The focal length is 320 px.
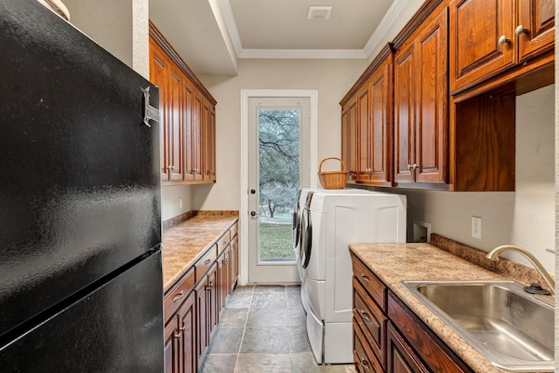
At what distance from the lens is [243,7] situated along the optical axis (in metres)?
2.86

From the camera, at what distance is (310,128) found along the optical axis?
383 centimetres

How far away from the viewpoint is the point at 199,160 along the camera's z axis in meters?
3.06

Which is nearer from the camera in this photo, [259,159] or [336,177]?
[336,177]

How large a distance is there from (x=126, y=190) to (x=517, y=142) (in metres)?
1.66

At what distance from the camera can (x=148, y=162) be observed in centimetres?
81

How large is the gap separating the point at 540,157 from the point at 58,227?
1.69 metres

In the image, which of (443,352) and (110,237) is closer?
(110,237)

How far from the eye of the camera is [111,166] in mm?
622

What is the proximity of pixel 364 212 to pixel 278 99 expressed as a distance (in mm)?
2123

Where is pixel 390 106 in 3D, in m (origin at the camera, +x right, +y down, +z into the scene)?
(0.77, -0.56, 2.20)

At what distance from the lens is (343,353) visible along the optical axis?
226 cm

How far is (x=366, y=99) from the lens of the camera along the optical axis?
2.75m

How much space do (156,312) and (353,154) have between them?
2667 mm

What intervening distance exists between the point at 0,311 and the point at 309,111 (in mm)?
3691

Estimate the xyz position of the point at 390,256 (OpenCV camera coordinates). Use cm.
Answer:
(66, 41, 187)

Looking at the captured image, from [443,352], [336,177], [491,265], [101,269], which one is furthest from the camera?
[336,177]

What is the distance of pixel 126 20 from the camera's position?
40.8 inches

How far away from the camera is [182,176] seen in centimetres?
252

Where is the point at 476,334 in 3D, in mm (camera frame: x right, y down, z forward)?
(841, 631, 1345)

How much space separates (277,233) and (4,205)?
359cm

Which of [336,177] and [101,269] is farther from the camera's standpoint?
[336,177]

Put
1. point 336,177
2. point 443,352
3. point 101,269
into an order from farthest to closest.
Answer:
1. point 336,177
2. point 443,352
3. point 101,269
